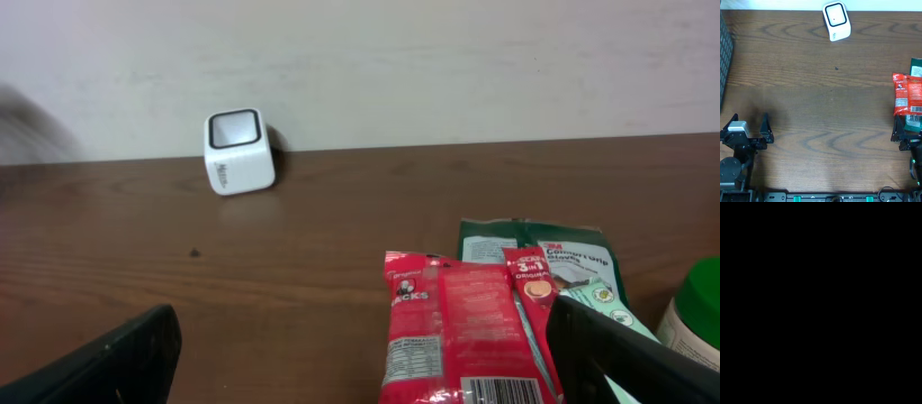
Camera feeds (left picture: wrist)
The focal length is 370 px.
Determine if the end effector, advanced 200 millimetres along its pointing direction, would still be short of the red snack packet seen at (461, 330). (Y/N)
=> N
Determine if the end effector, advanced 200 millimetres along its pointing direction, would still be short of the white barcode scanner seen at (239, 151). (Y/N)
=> Y
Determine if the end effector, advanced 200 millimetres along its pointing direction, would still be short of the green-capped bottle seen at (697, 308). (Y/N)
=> N
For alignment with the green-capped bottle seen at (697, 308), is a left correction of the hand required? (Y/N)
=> N
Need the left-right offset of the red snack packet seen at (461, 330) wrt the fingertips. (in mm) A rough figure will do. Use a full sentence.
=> The arm's lateral step to align the jaws with the red snack packet seen at (461, 330) is 70 millimetres to the right.
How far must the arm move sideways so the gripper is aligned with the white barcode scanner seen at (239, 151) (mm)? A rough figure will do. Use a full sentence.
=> The left/right gap between the gripper fingers and the white barcode scanner seen at (239, 151) measures 158 millimetres to the left.
